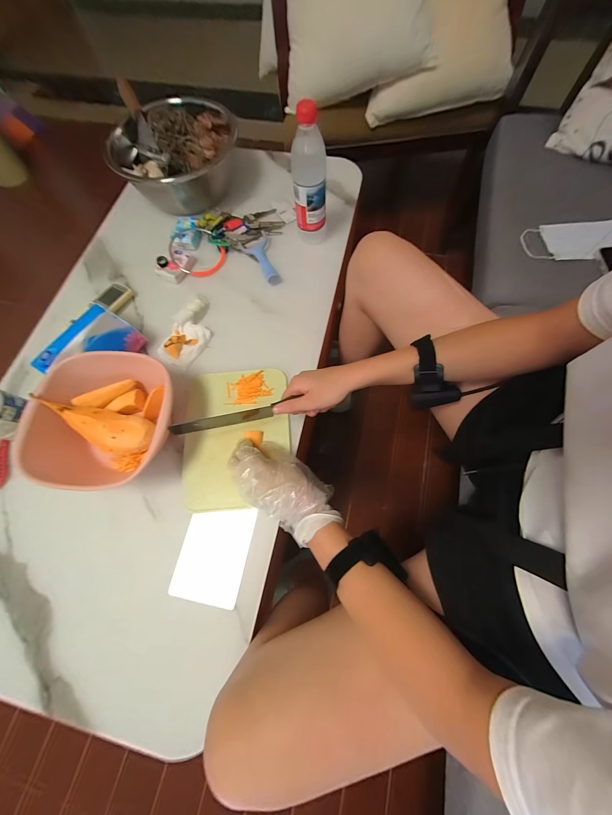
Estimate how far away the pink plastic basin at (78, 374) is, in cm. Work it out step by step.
Endpoints: (18, 423), (170, 423)
Real size ≈ 24.7 cm
Apparent size = 170 - 18 = 152 px
Focal length ≈ 280 px
Depth = focal length * real size / apparent size = 280 * 24.7 / 152 = 45.5 cm
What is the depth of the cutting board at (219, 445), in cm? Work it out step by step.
Endpoints: (235, 372), (235, 509)
Real size ≈ 24.4 cm
Apparent size = 509 - 372 = 137 px
Depth = focal length * real size / apparent size = 280 * 24.4 / 137 = 49.9 cm
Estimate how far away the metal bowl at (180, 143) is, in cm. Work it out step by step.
Endpoints: (106, 153), (233, 153)
Real size ≈ 30.0 cm
Apparent size = 233 - 106 = 127 px
Depth = focal length * real size / apparent size = 280 * 30.0 / 127 = 66.1 cm
